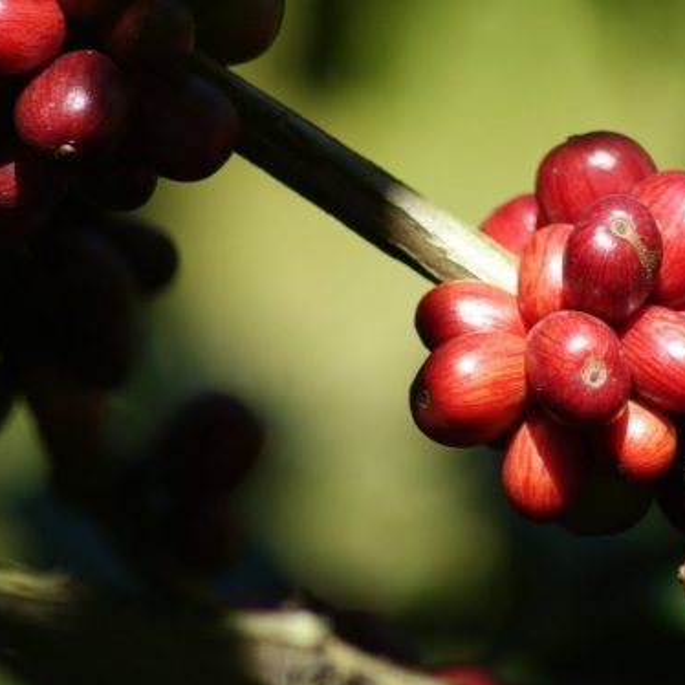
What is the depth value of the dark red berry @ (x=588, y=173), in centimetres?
29.7 cm or so.

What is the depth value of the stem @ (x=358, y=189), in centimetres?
28.1 cm or so.

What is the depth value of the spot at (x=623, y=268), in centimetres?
27.6 cm or so.

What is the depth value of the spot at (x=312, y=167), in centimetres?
28.1 cm or so.

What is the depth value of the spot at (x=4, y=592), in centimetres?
25.9 cm or so.

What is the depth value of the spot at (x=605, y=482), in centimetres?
29.0 cm or so.

